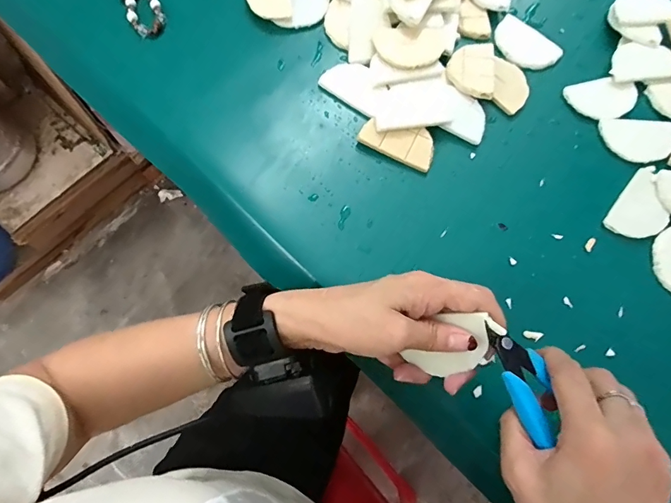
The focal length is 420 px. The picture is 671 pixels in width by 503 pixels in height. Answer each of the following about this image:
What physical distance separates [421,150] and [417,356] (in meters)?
0.186

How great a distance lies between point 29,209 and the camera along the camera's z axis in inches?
39.42

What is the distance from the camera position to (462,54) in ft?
1.336

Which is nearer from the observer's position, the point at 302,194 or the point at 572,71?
the point at 302,194

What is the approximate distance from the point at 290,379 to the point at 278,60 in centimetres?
30.4

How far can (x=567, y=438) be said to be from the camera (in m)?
0.225

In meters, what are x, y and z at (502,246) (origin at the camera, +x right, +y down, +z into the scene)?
(0.144, -0.004, 0.359)

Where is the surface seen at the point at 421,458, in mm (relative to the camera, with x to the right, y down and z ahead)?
(196, 474, 943)

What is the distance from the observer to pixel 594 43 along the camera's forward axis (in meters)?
0.423

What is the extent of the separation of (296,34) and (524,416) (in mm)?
394

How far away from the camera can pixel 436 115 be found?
0.383 metres

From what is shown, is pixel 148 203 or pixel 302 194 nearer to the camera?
pixel 302 194

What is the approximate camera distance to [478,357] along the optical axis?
0.276 m

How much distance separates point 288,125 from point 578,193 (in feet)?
0.885

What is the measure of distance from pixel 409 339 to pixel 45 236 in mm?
1101

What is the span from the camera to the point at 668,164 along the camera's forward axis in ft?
1.243

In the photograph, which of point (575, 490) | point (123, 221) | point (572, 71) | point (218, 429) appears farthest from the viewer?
point (123, 221)

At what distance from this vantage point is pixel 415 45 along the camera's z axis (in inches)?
15.79

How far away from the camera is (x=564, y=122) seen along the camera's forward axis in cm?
39.8

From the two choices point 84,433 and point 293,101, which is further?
point 293,101

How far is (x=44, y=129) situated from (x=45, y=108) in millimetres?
65

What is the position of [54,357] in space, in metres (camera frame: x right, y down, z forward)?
(-0.200, 0.075, 0.296)

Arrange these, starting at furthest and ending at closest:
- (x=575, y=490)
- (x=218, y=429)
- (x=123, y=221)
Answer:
(x=123, y=221) → (x=218, y=429) → (x=575, y=490)
